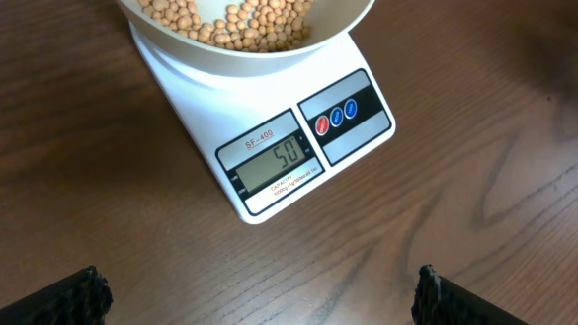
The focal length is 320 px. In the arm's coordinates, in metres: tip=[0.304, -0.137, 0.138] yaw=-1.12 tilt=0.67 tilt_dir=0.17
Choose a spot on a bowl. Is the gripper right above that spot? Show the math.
Bowl: at (335, 15)
Spot straight below the gripper: (219, 259)
Offset right in the picture ≈ 0.058 m
Offset up in the picture ≈ 0.148 m
Picture right, in the arm's axes = (cos(yaw), sin(yaw)) = (cos(-1.12), sin(-1.12)) = (0.436, -0.900)
Picture up, in the arm's axes = (-sin(yaw), cos(yaw)) = (0.900, 0.436)
Move = offset right * picture right + offset up * picture up = 0.058 * (0.436, -0.900) + 0.148 * (0.900, 0.436) = (0.158, 0.012) m
New position = tip + move = (0.304, -0.137) + (0.158, 0.012) = (0.462, -0.125) m
Length of the move = sqrt(0.158^2 + 0.012^2) = 0.158 m
Lined up (within 0.02 m)? 0.158 >= 0.02, so no
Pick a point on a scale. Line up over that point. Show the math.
Scale: at (285, 124)
Spot straight below the gripper: (219, 259)
Offset right in the picture ≈ 0.044 m
Offset up in the picture ≈ 0.098 m
Picture right, in the arm's axes = (cos(yaw), sin(yaw)) = (cos(-1.12), sin(-1.12)) = (0.436, -0.900)
Picture up, in the arm's axes = (-sin(yaw), cos(yaw)) = (0.900, 0.436)
Move = offset right * picture right + offset up * picture up = 0.044 * (0.436, -0.900) + 0.098 * (0.900, 0.436) = (0.107, 0.003) m
New position = tip + move = (0.304, -0.137) + (0.107, 0.003) = (0.411, -0.134) m
Length of the move = sqrt(0.107^2 + 0.003^2) = 0.107 m
Lined up to begin with (within 0.02 m)? 0.107 >= 0.02, so no
